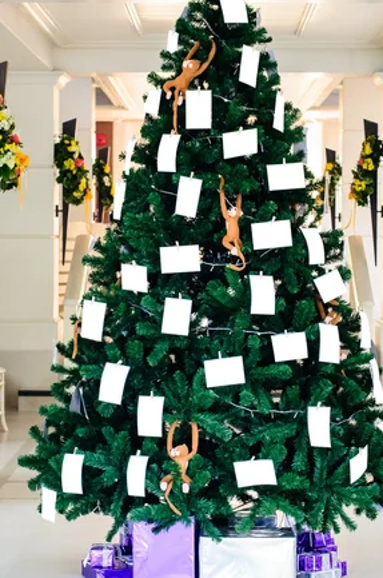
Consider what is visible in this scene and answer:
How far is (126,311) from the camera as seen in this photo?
13.6 ft

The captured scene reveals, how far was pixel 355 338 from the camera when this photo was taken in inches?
166

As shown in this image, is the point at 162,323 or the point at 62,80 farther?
the point at 62,80

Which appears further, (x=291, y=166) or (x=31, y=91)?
(x=31, y=91)

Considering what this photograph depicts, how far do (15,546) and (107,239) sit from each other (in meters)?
1.57

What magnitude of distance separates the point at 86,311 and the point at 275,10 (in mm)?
3866

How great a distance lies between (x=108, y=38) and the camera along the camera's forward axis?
8421mm

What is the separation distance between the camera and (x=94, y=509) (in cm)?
423

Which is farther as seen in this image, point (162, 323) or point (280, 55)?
point (280, 55)

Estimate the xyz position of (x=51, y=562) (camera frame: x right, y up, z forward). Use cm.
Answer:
(-59, -115, 466)

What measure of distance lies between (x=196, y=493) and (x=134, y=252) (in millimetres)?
927

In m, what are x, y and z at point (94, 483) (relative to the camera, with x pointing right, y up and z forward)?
(-0.36, -0.73, 4.13)

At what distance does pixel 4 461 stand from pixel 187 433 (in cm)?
297

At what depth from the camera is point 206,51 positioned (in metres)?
4.20

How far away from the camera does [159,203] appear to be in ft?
13.4

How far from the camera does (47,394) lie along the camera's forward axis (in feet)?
28.9

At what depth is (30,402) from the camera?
8.83 m

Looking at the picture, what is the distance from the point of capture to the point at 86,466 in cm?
417

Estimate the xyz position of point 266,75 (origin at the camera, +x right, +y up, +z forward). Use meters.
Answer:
(0.29, 0.82, 4.21)

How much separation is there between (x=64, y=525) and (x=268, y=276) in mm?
1924

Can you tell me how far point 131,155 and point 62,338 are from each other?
5.01 meters
